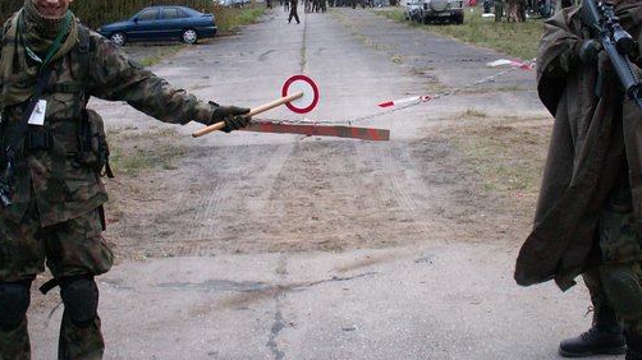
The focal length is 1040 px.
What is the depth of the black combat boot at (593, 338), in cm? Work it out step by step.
Edge pixels: (559, 343), (626, 343)
Physical span ≈ 30.0 cm
Apparent span = 626 - 559 = 67 px
Distance = focal length × physical span / apparent span = 1040 × 30.0 / 67 = 465.7 cm
